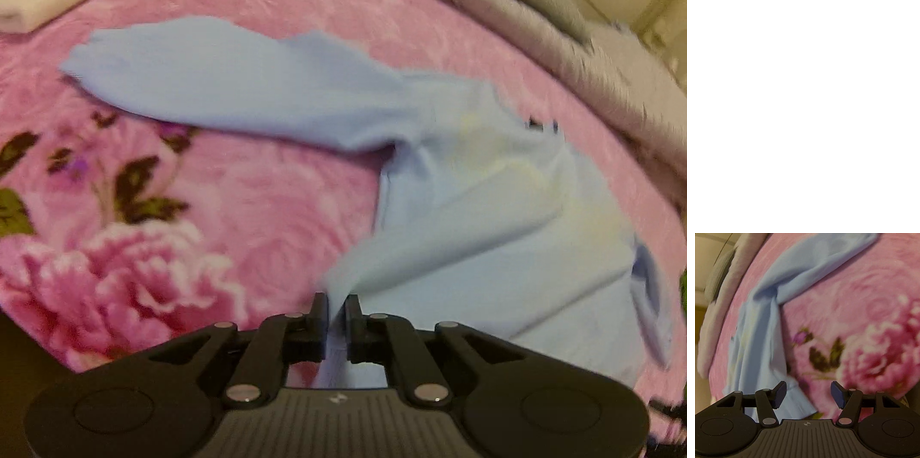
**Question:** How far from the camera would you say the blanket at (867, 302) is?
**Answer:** Approx. 6.8 inches.

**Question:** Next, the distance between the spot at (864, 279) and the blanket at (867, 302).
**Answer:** Approx. 1.8 inches.

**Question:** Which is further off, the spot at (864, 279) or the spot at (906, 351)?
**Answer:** The spot at (864, 279).

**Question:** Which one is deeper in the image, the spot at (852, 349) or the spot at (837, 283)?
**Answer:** The spot at (837, 283).

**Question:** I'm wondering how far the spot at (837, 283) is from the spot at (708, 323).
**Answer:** Approx. 36.3 inches.

